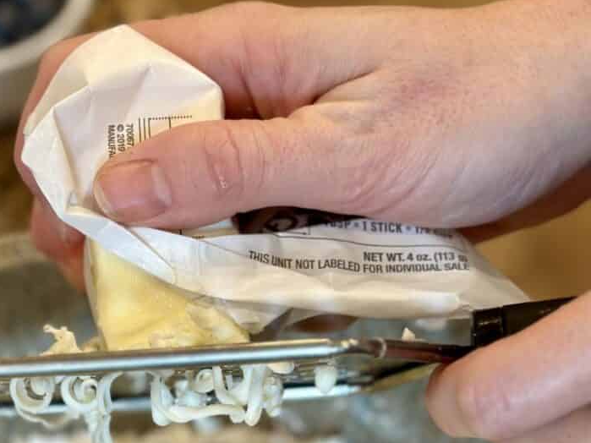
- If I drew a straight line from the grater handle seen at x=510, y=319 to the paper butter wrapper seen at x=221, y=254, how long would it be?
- 0.068 meters
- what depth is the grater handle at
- 0.330 meters
